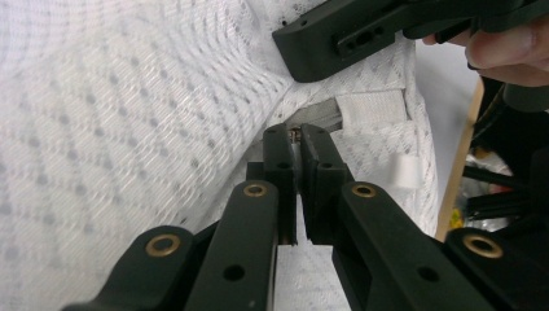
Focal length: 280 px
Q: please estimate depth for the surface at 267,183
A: Looks like 8.0 cm.
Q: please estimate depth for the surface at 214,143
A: Looks like 11.5 cm.
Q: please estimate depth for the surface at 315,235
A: Looks like 8.6 cm.
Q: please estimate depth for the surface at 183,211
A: Looks like 9.9 cm.
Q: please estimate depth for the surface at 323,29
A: Looks like 11.6 cm.
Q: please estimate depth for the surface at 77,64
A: Looks like 10.3 cm.
